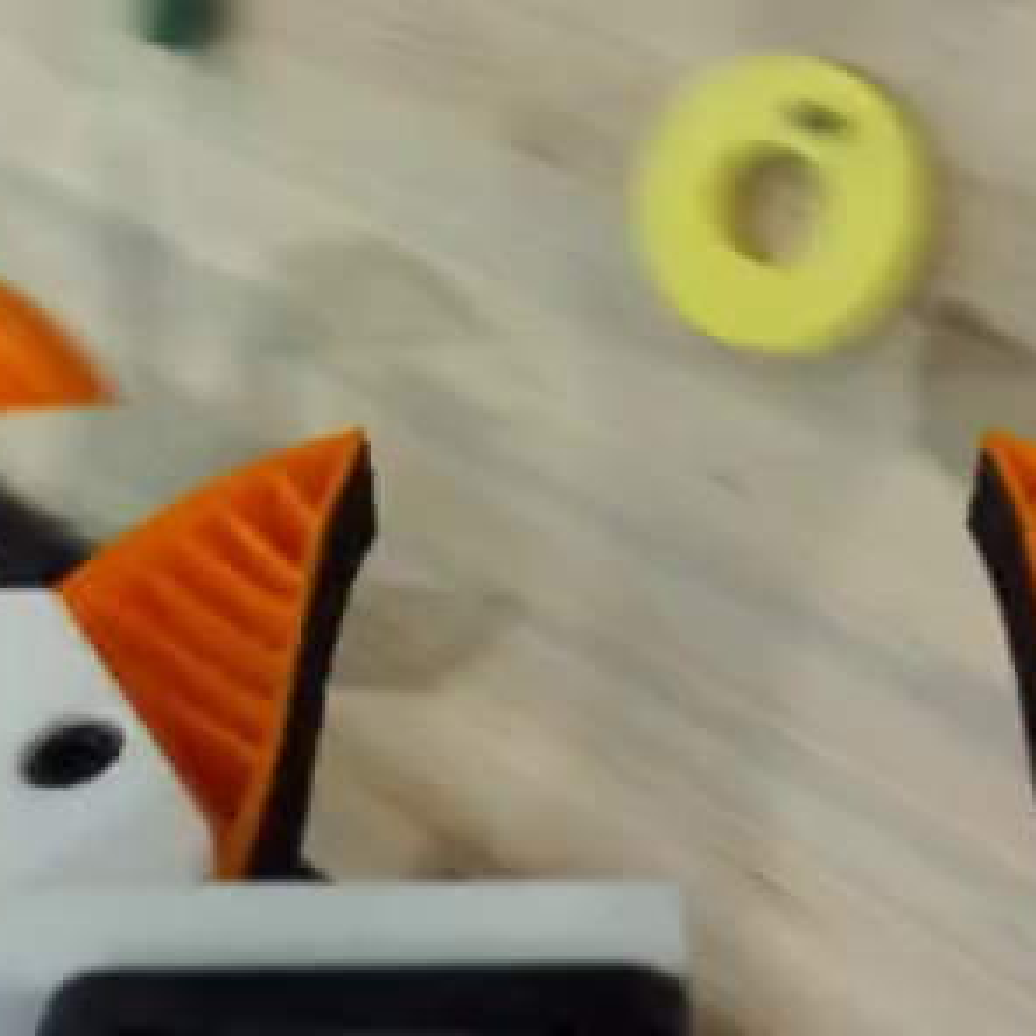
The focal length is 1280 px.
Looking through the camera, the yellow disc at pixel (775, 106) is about 15 in away.
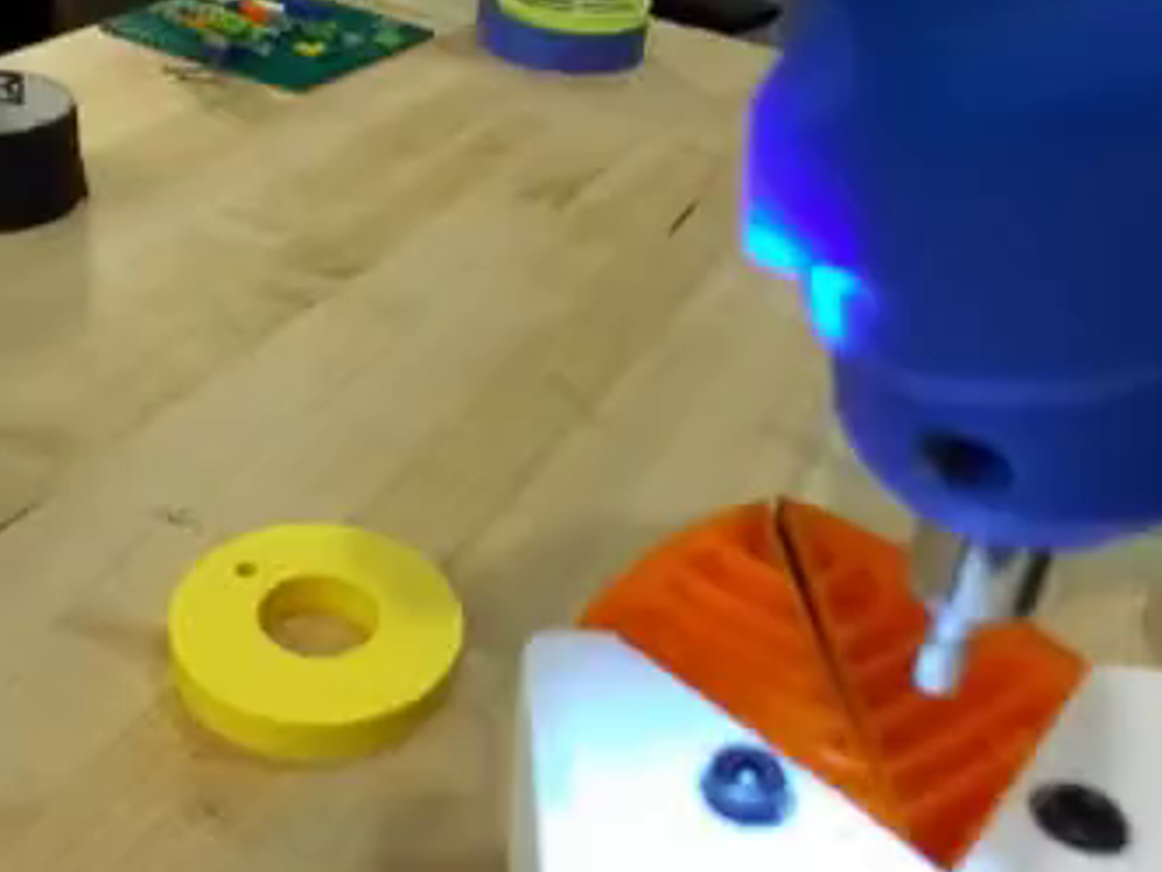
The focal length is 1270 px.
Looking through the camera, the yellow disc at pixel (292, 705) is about 14 in away.
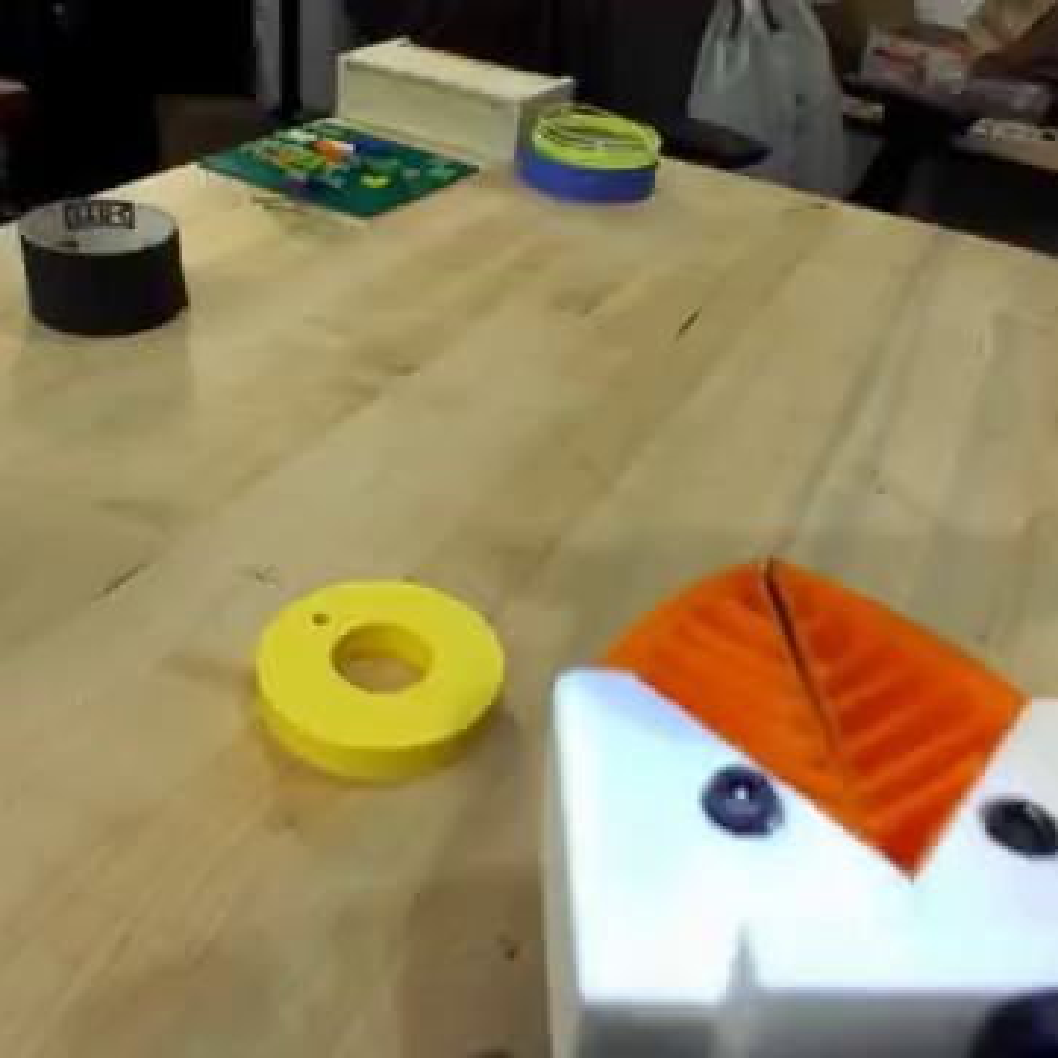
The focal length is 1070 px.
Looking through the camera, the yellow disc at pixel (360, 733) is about 14 in away.
